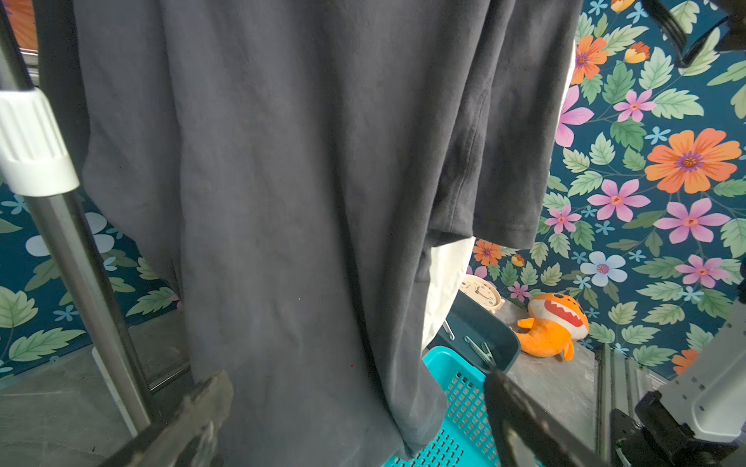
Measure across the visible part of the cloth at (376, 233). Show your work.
True size ≈ 32.4 cm
Opposite edges: (124, 233), (534, 233)
Apparent size = 534 - 124 = 410 px
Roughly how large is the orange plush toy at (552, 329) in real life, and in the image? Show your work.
True size ≈ 14.6 cm
Opposite edges: (549, 356), (557, 294)
Apparent size = sqrt((557 - 549)^2 + (356 - 294)^2) = 63 px
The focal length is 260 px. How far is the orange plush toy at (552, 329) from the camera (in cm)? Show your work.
Distance from the camera = focal length * true size / apparent size = 260 * 14.6 / 63 = 60.3 cm
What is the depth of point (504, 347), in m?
0.575
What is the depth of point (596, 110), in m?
0.601
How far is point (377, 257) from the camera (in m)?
0.200
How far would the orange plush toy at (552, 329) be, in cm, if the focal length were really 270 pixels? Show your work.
Distance from the camera = focal length * true size / apparent size = 270 * 14.6 / 63 = 62.6 cm
